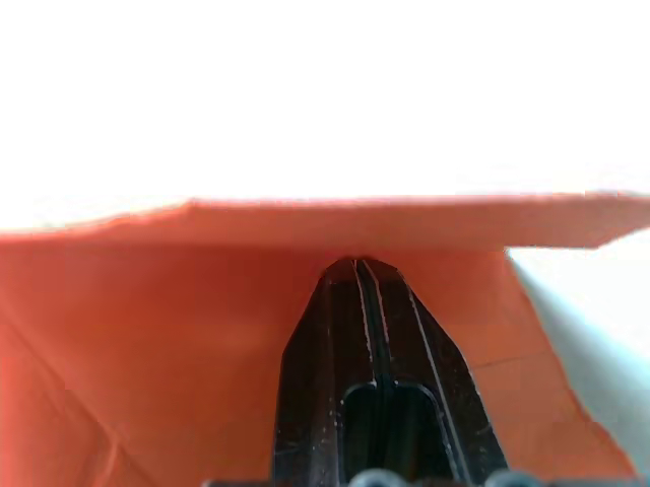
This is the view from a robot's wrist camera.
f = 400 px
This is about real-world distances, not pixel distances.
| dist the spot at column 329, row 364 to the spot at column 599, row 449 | 0.077 m |
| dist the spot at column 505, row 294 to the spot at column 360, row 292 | 0.060 m |
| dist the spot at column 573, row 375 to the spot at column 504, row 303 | 0.025 m |
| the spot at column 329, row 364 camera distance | 0.060 m |
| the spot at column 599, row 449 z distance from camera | 0.092 m |
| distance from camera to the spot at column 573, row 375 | 0.105 m |
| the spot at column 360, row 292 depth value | 0.073 m |
